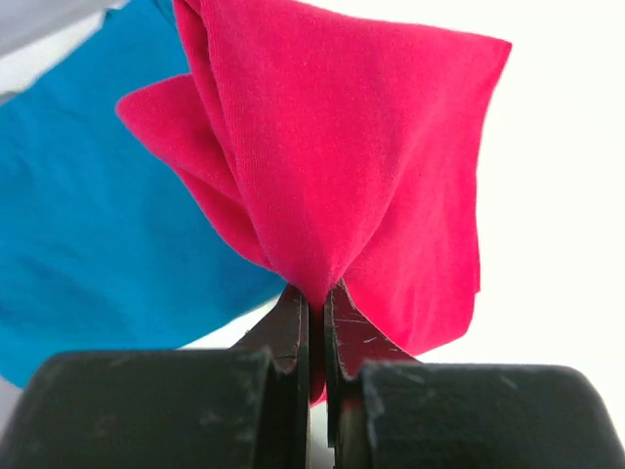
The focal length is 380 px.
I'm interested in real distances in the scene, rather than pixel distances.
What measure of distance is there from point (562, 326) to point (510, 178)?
124 mm

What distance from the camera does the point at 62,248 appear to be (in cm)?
25.3

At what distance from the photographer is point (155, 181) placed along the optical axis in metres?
0.238

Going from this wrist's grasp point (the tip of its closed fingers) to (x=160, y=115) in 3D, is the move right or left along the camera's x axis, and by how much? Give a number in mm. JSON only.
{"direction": "left", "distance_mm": 63}

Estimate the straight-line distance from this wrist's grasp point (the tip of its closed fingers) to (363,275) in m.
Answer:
0.023

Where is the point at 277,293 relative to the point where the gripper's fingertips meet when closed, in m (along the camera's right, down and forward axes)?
(-0.027, 0.019, 0.100)

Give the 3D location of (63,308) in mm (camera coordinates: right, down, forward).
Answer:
(-174, 50, 260)

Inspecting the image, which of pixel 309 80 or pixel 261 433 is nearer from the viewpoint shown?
pixel 261 433

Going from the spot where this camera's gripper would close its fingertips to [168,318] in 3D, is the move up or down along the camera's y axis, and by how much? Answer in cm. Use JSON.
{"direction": "down", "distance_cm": 3.6}

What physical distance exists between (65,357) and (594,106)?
1.081 feet

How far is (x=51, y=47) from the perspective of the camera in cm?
30.3

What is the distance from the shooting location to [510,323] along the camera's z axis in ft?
0.978

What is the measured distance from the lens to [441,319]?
24.0cm

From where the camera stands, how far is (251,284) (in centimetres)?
24.7

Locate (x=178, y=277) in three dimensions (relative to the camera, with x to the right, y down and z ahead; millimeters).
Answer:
(-91, 28, 249)

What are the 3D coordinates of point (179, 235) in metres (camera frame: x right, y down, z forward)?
(-0.089, 0.001, 0.244)

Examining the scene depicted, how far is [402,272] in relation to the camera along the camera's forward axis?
0.184 m

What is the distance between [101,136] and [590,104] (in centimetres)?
32.8

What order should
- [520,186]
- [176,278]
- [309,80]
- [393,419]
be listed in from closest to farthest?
1. [393,419]
2. [309,80]
3. [176,278]
4. [520,186]

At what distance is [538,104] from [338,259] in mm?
230

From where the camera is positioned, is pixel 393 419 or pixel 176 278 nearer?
pixel 393 419

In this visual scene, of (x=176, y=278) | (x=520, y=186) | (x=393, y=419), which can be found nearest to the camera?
(x=393, y=419)

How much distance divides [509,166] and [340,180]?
0.655 ft

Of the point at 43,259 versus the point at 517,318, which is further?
the point at 517,318

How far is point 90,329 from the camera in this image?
0.855 ft

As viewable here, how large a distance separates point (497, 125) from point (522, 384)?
281 mm

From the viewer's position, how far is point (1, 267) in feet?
0.845
